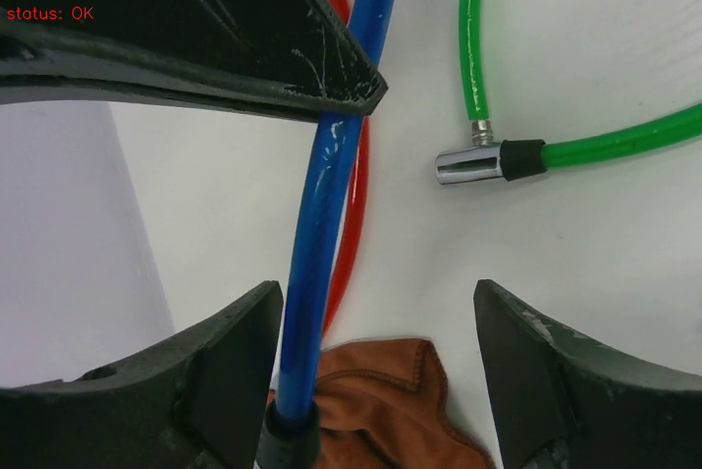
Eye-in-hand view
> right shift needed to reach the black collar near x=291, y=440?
No.
